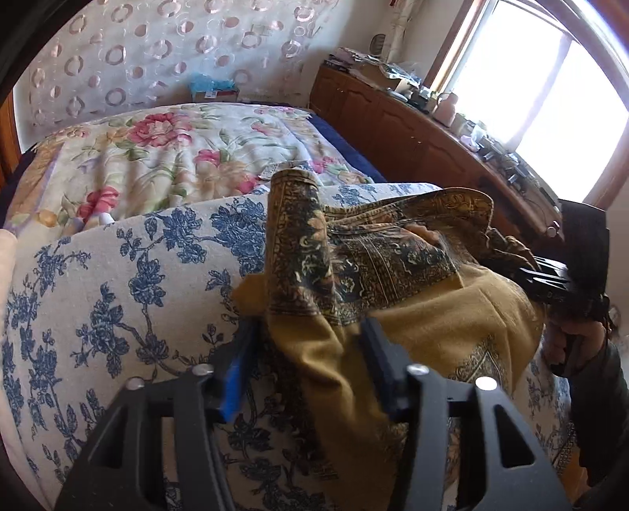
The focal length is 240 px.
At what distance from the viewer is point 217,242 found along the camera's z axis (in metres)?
0.151

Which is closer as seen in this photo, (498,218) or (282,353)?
(282,353)

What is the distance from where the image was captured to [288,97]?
158.8 centimetres

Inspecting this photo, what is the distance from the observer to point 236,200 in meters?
0.178

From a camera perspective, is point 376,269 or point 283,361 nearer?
point 283,361

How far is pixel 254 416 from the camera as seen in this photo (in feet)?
0.307

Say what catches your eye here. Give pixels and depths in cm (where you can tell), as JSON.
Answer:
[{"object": "bright window", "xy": [550, 86]}, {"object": "mustard patterned garment", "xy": [432, 315], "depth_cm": 12.6}]

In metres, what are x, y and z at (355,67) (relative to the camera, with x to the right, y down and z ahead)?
(0.304, -1.356, 1.270)

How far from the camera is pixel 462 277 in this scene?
15.3 cm

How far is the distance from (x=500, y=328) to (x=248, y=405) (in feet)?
0.510

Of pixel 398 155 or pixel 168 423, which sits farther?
pixel 398 155

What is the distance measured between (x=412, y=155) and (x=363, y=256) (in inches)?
51.22

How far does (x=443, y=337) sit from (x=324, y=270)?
0.078 meters

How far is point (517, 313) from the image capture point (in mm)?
125

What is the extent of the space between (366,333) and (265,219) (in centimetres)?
11.5

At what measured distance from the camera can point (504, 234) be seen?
0.873 meters

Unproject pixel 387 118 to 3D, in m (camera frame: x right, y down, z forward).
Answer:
(0.451, -0.857, 1.226)

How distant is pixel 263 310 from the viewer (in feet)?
0.382
